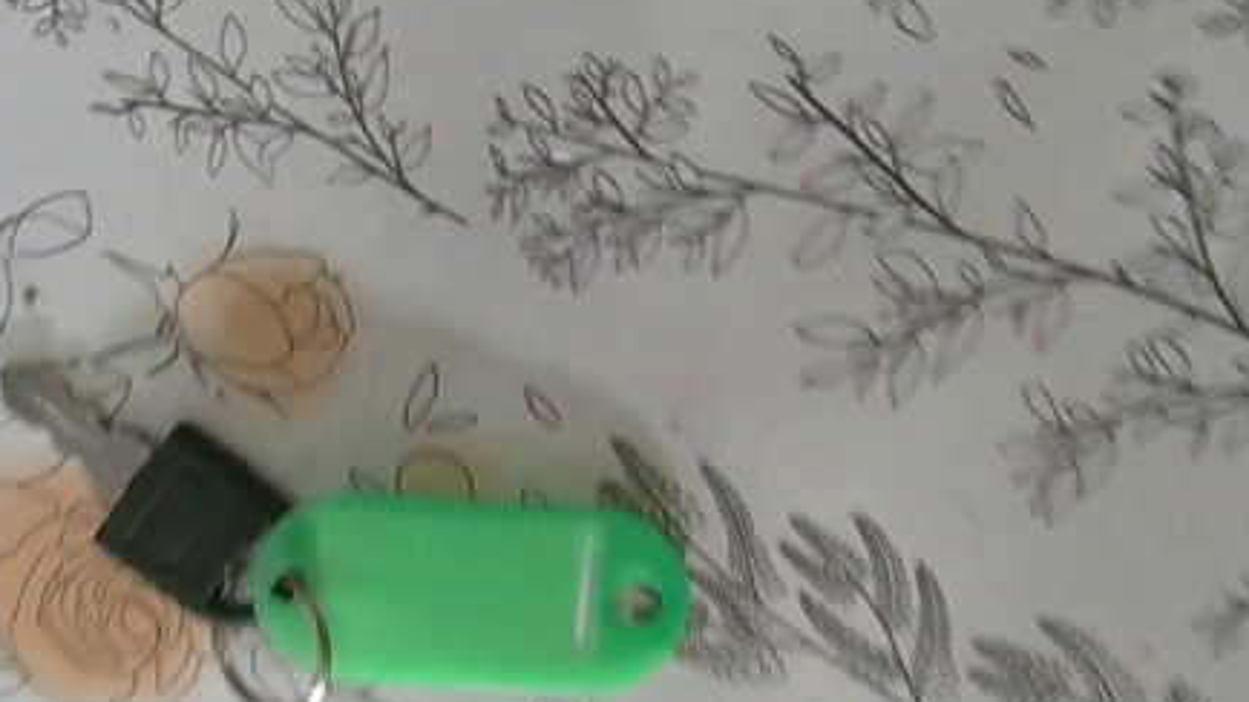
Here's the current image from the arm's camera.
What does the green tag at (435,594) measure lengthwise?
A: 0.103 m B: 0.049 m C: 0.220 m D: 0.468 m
B: 0.049 m
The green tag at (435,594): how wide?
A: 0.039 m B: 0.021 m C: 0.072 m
B: 0.021 m
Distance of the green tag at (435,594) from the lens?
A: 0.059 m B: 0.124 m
B: 0.124 m
